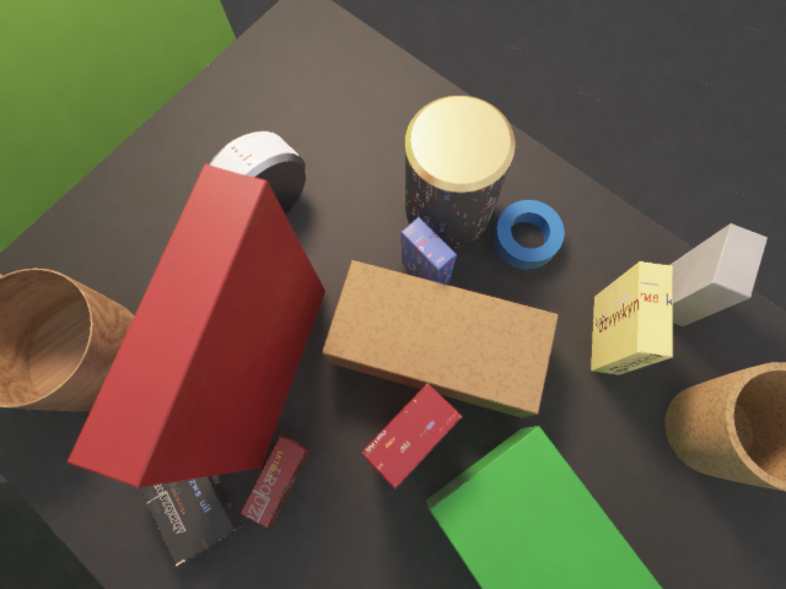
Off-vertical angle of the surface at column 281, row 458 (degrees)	90
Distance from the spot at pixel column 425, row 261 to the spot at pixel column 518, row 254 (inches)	3.5
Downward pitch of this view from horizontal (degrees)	74
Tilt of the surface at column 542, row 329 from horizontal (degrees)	0
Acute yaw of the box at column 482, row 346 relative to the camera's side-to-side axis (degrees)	16
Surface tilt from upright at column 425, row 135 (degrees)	90
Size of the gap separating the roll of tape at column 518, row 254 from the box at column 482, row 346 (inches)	1.9
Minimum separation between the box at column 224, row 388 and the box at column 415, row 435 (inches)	3.0
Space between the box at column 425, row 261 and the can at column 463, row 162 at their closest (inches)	0.4
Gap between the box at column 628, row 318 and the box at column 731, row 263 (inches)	1.0
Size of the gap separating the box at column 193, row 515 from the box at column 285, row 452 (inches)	0.3
